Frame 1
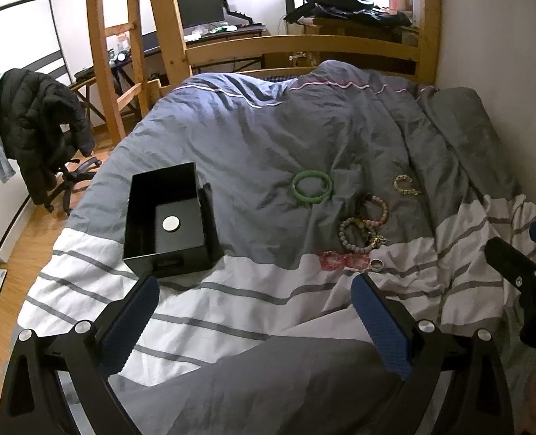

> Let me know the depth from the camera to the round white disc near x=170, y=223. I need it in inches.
Approx. 15.3 inches
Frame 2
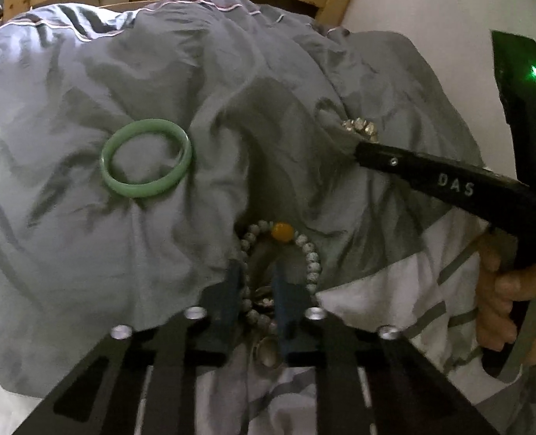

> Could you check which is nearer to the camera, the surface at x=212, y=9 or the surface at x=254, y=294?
The surface at x=254, y=294
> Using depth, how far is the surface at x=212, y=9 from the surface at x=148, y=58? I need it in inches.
Approx. 9.2 inches
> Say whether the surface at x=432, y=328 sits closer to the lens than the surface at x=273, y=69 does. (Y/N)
Y
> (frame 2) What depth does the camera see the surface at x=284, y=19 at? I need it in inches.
Approx. 15.3 inches
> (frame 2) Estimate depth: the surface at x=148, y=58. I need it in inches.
Approx. 7.8 inches
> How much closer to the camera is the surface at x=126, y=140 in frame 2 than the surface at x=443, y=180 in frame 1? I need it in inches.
6.8 inches
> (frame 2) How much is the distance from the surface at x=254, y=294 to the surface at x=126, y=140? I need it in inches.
Approx. 6.1 inches
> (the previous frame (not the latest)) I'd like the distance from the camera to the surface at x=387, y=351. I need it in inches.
Approx. 2.9 inches
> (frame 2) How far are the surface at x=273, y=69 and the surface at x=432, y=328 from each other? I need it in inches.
Approx. 10.7 inches
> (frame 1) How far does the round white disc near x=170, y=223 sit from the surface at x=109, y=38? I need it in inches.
Approx. 92.7 inches
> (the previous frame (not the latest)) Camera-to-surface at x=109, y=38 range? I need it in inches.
Approx. 54.8 inches
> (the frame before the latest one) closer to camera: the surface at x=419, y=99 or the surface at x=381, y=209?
The surface at x=381, y=209
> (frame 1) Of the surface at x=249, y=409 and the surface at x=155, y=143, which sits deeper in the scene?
The surface at x=155, y=143
